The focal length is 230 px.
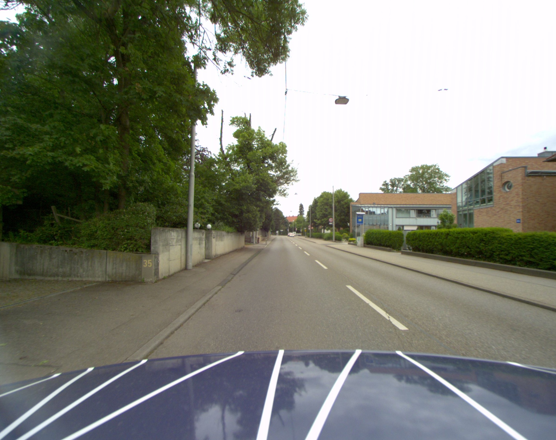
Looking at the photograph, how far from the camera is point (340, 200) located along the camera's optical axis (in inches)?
1958

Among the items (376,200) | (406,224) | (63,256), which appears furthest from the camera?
(376,200)

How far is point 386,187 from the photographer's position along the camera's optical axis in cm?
7120

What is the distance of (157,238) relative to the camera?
695 centimetres

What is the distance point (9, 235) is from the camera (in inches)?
296

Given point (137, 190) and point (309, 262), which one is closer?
point (137, 190)

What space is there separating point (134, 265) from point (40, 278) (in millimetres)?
2933

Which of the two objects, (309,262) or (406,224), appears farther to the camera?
(406,224)

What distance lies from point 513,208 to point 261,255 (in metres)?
21.0

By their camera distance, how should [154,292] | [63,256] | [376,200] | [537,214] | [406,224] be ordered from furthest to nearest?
1. [376,200]
2. [406,224]
3. [537,214]
4. [63,256]
5. [154,292]

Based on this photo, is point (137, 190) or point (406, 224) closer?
point (137, 190)

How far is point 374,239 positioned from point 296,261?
38.3ft

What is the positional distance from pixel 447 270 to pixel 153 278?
11114 millimetres

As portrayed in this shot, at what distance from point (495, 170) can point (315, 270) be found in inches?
859

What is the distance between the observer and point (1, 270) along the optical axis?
22.7ft

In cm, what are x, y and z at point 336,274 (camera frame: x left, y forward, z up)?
(-224, 854, -210)

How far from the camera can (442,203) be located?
4569 cm

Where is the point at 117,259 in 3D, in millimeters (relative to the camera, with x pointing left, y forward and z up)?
(4652, 6668, -1160)

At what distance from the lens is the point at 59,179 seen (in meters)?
7.31

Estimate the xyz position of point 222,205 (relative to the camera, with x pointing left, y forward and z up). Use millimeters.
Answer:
(4316, 17946, 1071)

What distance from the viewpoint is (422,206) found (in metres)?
40.8

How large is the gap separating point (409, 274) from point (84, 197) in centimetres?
1208

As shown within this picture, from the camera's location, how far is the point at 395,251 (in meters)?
17.8
